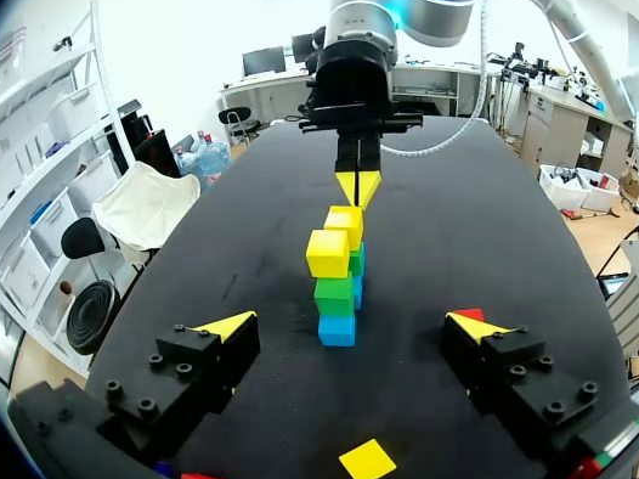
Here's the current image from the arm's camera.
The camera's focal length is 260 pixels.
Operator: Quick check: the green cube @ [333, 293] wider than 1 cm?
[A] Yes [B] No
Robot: A
